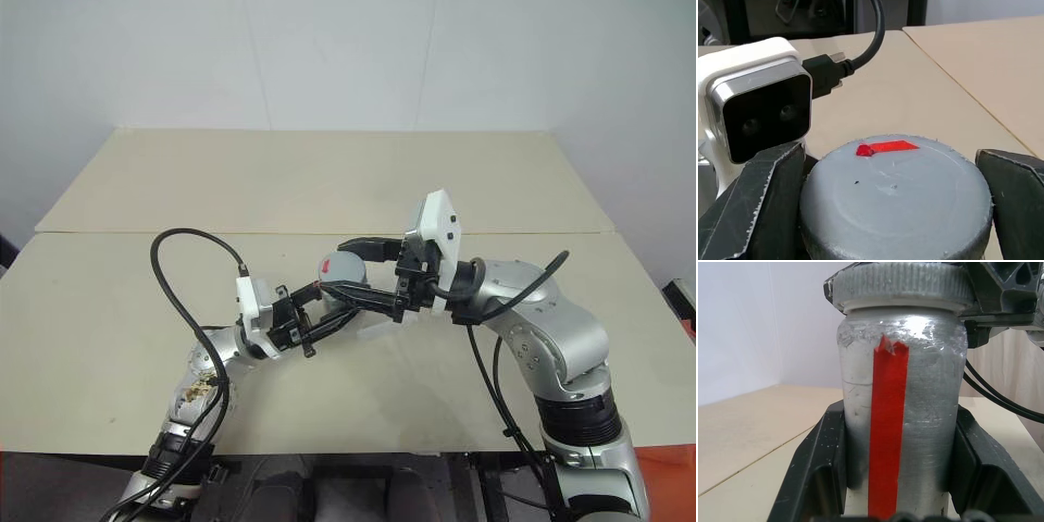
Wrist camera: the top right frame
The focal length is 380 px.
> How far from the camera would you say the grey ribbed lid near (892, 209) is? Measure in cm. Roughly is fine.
8 centimetres.
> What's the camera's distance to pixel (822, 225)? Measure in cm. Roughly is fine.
8 centimetres.
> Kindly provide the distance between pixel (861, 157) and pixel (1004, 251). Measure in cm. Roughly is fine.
4 centimetres.
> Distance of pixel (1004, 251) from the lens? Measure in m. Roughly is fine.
0.09 metres.
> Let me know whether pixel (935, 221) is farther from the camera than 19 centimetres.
Nope.
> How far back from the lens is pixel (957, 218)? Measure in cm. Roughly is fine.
8 centimetres.
